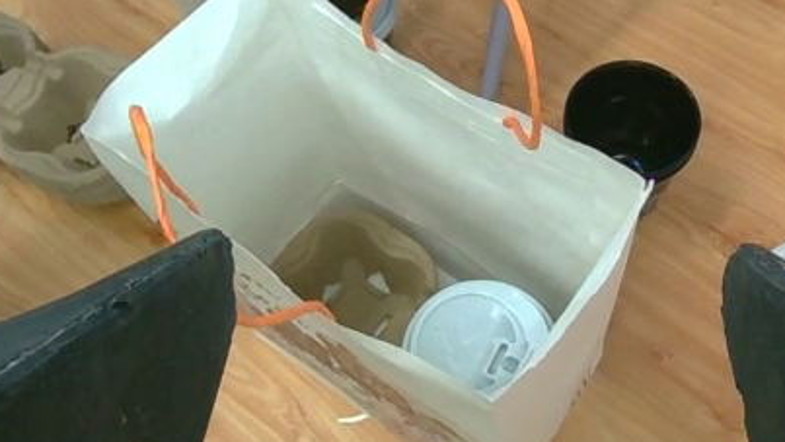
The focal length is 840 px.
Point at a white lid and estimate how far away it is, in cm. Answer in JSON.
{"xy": [474, 333], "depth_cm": 46.7}
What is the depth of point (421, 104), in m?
0.403
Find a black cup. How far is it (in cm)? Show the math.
Pixel: (630, 106)
Opposite edges: (587, 72), (685, 167)
Size in the image = √((685 − 587)² + (167 − 72)²) = 136 px
Actual size ≈ 9.1 cm
Distance from the camera = focal length × actual size / size in the image = 840 × 9.1 / 136 = 56.2 cm
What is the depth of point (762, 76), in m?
0.688
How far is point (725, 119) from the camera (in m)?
0.667
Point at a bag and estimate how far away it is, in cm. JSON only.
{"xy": [291, 123], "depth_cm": 46.7}
